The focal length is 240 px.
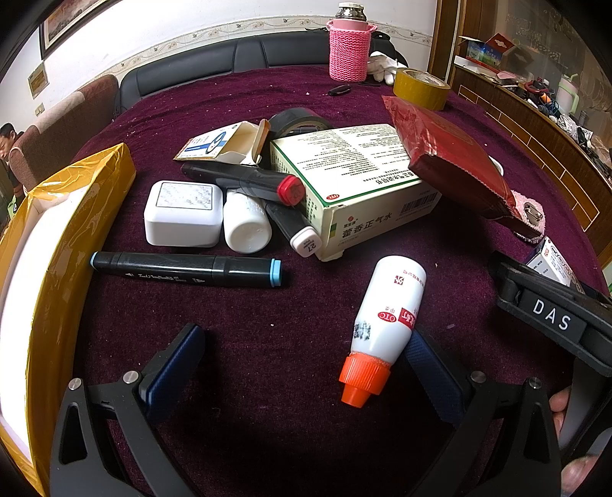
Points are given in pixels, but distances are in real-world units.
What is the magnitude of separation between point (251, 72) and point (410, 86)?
1.232ft

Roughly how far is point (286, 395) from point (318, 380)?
0.056ft

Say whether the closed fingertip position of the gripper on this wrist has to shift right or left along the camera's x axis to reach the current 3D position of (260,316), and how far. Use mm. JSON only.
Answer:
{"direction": "left", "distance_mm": 23}

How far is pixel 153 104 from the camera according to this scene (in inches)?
14.57

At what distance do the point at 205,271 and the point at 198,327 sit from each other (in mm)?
30

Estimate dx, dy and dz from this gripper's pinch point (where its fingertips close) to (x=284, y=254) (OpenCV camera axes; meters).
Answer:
(-0.012, -0.036, 0.008)

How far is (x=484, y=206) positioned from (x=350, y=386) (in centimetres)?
11.1

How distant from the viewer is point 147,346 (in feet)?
0.342

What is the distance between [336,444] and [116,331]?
141 mm

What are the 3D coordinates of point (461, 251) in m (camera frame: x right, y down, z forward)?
(0.112, -0.004, 0.140)

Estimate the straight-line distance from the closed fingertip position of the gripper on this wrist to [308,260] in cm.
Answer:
3.3

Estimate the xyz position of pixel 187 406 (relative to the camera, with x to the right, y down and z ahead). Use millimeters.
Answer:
(-58, 74, 88)

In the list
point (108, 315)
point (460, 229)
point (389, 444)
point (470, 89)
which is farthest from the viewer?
point (470, 89)

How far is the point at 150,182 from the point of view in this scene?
188 mm

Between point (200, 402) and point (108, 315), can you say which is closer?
point (200, 402)

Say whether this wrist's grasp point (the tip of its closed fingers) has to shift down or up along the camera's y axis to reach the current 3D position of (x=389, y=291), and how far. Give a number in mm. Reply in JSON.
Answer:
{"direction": "up", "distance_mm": 20}

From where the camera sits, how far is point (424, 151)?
0.296 ft

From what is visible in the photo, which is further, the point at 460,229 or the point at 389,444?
the point at 460,229

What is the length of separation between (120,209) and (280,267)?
17.8cm

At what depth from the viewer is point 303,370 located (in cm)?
10.2

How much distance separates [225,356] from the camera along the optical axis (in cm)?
10.5

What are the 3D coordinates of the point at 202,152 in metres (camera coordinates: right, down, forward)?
(-0.072, -0.074, 0.142)

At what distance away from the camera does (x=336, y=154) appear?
0.122 meters

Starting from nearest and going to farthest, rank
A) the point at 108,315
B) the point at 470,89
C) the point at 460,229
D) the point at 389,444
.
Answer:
the point at 389,444, the point at 108,315, the point at 460,229, the point at 470,89

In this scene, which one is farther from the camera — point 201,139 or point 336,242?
point 201,139

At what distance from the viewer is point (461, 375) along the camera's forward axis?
0.063 meters

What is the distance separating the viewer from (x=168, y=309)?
118mm
